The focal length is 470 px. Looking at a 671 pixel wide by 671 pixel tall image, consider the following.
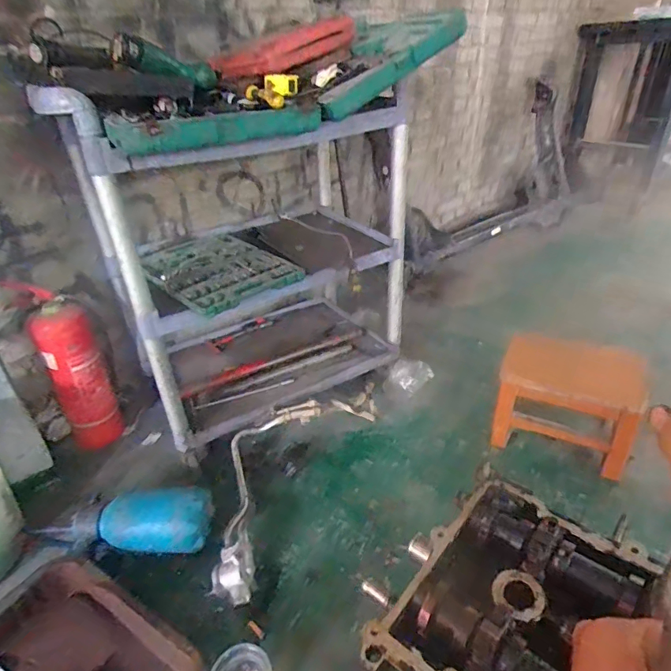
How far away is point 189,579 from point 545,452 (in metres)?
0.876

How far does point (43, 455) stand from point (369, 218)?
1431 mm

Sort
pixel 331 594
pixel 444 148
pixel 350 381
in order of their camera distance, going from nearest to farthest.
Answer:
1. pixel 331 594
2. pixel 350 381
3. pixel 444 148

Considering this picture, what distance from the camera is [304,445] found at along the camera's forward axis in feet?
3.888

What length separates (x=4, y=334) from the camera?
42.85 inches

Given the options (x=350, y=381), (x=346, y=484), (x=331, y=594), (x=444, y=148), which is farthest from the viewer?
(x=444, y=148)

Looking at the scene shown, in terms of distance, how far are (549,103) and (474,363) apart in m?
1.505

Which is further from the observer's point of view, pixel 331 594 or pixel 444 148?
pixel 444 148

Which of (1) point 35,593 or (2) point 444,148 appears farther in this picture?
(2) point 444,148

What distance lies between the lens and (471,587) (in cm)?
38.9

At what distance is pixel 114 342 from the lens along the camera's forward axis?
1171 millimetres

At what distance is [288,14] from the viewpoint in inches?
55.62

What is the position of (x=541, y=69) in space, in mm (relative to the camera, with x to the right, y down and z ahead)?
(1005, -1294, 2269)

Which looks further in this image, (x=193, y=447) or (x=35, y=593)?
(x=193, y=447)

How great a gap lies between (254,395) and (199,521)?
34.0cm

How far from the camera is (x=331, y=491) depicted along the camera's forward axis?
1098mm

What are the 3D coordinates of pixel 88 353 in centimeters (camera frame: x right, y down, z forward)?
(-60.6, 4.4, 114.1)

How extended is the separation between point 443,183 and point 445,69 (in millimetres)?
464

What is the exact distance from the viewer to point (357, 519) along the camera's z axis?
1045 millimetres

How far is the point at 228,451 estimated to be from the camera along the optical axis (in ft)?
3.679

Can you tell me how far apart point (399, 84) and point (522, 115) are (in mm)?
1621

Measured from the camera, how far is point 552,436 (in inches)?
44.04

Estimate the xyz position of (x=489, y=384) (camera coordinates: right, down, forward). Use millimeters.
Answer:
(459, 147, 1392)
